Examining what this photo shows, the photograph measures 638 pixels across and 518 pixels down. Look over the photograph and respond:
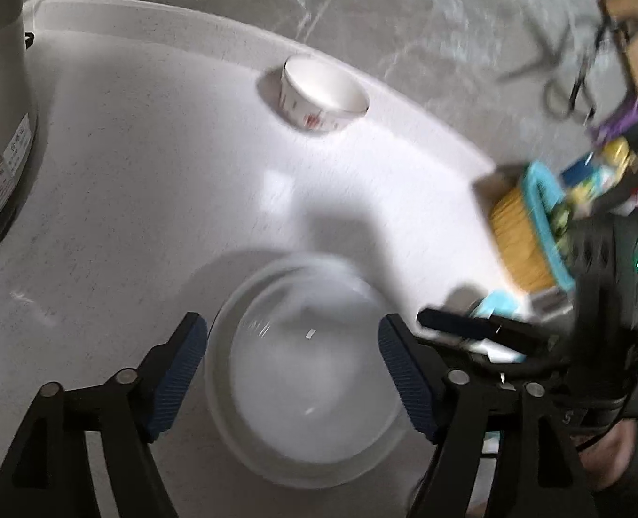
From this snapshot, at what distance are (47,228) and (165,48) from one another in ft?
1.01

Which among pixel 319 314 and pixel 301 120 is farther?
pixel 301 120

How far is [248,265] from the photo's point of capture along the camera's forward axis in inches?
9.77

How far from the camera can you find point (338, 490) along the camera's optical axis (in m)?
0.21

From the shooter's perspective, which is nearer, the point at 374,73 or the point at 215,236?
the point at 215,236

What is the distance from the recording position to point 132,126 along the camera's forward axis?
23.3 centimetres

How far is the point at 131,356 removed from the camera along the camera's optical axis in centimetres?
17.4

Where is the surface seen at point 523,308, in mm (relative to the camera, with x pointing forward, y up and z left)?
(506, -111, -440)

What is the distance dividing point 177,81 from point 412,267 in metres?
0.38

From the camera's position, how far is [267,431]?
201 millimetres

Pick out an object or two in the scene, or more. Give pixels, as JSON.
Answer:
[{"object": "larger white bowl", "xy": [249, 449]}, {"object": "clear glass bowl", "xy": [301, 379]}]

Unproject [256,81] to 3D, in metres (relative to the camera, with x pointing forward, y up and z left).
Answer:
(0.348, 0.250, 0.083)

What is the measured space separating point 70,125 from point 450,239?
528 millimetres

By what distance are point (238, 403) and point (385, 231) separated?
9.96 inches

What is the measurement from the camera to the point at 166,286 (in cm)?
20.7

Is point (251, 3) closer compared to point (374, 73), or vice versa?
point (251, 3)

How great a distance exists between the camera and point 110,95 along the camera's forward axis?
228mm

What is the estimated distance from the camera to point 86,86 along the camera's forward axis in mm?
214
